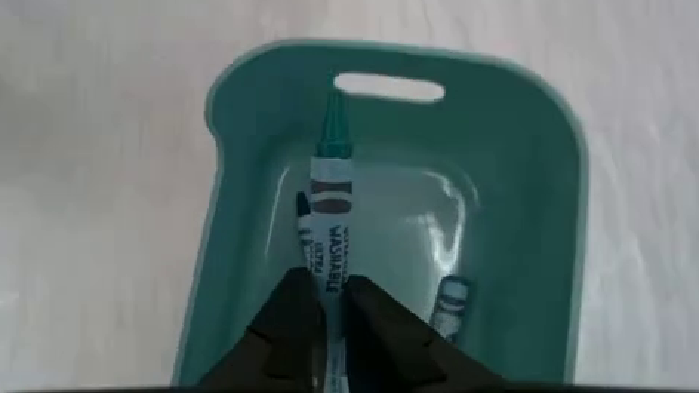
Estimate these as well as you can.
As viewed from the wrist camera, by how much is the basket at pixel x=236, y=138 above or below the gripper's line?
Answer: 0.024 m up
In the wrist camera, up or down from the end effector centerline, how far is the teal crayon at pixel x=328, y=205?
Answer: 0.023 m up
Left of the end effector or right of it, where's the basket at pixel x=236, y=138?
Answer: left
For the teal crayon at pixel x=328, y=205, what's the left/right correction for the gripper?
Answer: 0.002 m left
How far does the TCP still need to travel forward to reach the level of the basket at pixel x=236, y=138?
Answer: ~0.061 m
